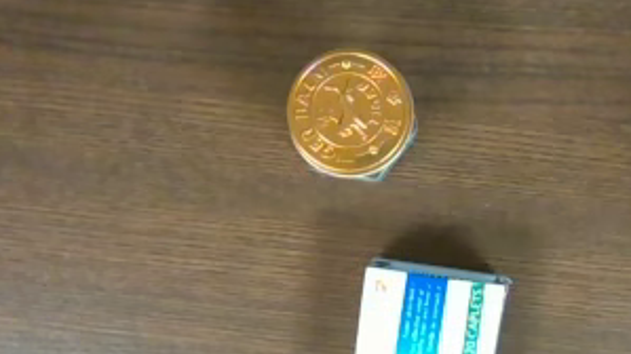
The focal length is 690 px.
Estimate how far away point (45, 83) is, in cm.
26.0
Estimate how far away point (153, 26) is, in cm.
26.1
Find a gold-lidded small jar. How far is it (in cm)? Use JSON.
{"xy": [349, 104], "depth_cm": 21.3}
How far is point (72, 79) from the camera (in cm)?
26.0
